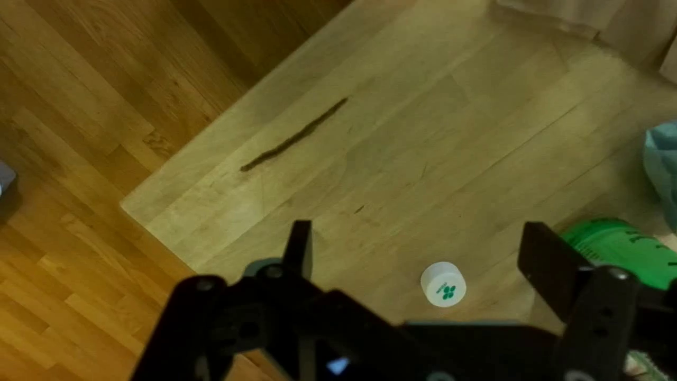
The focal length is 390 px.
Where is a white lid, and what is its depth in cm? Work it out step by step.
Pixel: (444, 285)
Edges: (433, 264), (453, 305)
Apparent span = √((453 − 433)² + (305 − 264)²) = 46 px
Physical span ≈ 3.3 cm
Depth = focal length × physical span / apparent span = 390 × 3.3 / 46 = 28.0 cm
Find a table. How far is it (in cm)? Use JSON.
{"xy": [371, 175], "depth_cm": 25.9}
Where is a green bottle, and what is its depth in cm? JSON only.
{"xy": [629, 252], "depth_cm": 23.6}
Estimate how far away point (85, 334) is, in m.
1.35
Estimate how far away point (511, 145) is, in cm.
25.8
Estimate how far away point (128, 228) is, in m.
1.23
